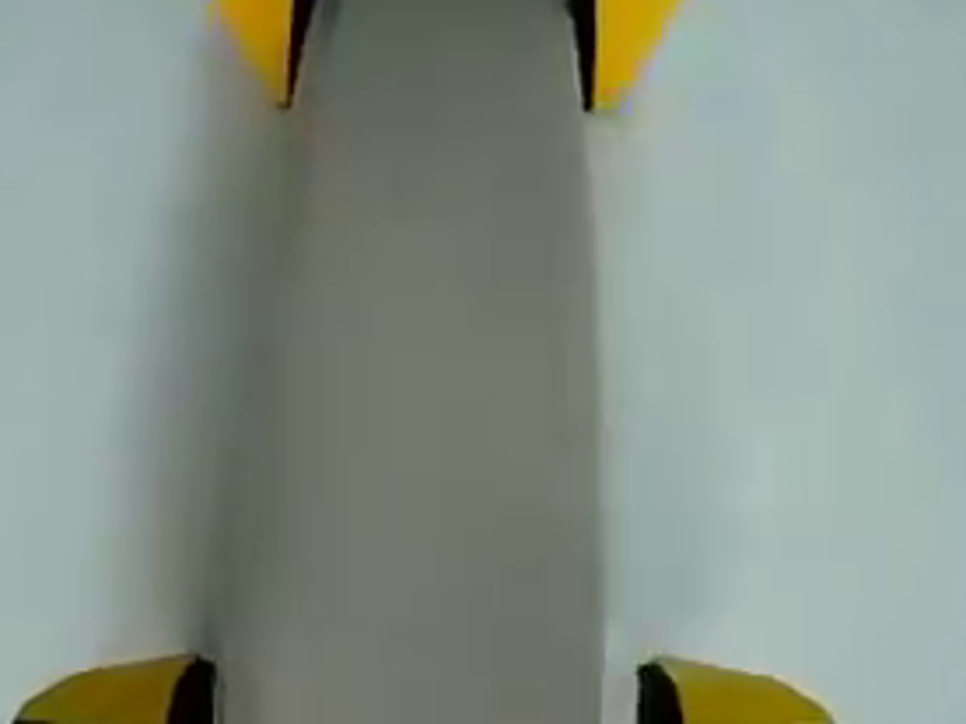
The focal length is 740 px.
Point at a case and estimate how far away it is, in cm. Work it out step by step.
Pixel: (421, 445)
Opposite edges: (250, 482), (600, 482)
Apparent size = 600 - 250 = 350 px
Physical size ≈ 5.2 cm
Distance from the camera = focal length × physical size / apparent size = 740 × 5.2 / 350 = 11.0 cm
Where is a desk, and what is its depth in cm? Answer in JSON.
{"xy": [964, 477], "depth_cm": 13.5}
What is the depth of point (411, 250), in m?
0.120
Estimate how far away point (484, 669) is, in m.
0.092
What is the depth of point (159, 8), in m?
0.181
